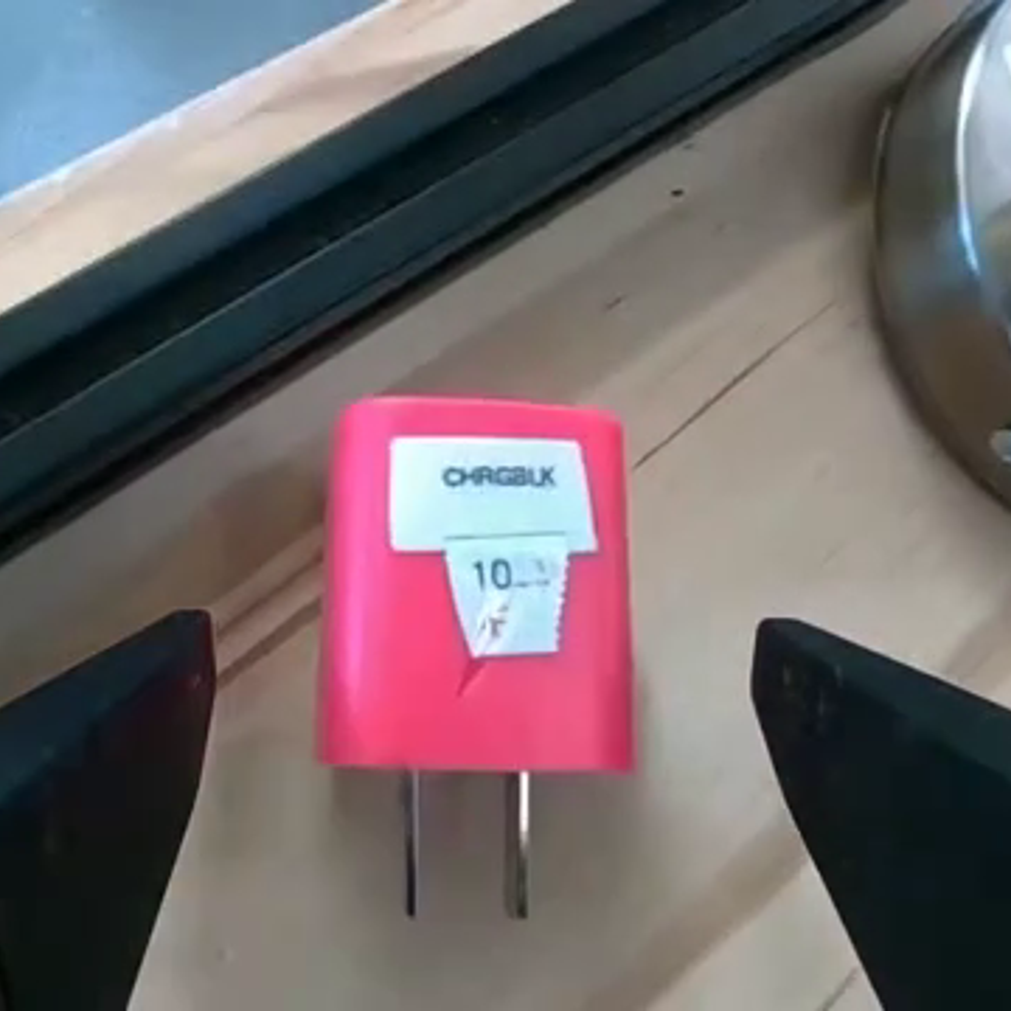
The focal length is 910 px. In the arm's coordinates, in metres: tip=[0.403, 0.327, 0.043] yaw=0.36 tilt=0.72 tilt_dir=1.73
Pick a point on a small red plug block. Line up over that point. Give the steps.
Small red plug block: pixel (476, 591)
Where the gripper would land: (484, 672)
Offset right in the image ≈ -0.006 m
Offset up in the image ≈ 0.003 m
Image right, in the arm's axes = (cos(yaw), sin(yaw)) = (cos(0.36), sin(0.36)) = (0.936, 0.352)
Image up, in the arm's axes = (-sin(yaw), cos(yaw)) = (-0.352, 0.936)
Move = offset right × image right + offset up × image up = -0.006 × (0.936, 0.352) + 0.003 × (-0.352, 0.936) = (-0.007, 0.001) m
Goal = tip + move = (0.403, 0.327) + (-0.007, 0.001) = (0.396, 0.328) m
Length of the move = √((-0.007)² + 0.001²) = 0.007 m
Lined up before moving (within 0.02 m)? 0.007 < 0.02, so yes
